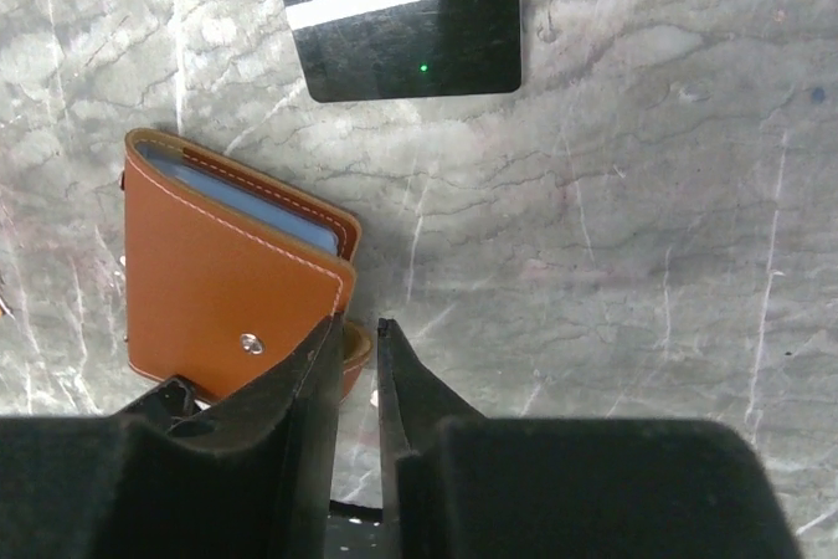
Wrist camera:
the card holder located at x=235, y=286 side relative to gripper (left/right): left
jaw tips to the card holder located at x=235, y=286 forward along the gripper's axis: 0.6 inches
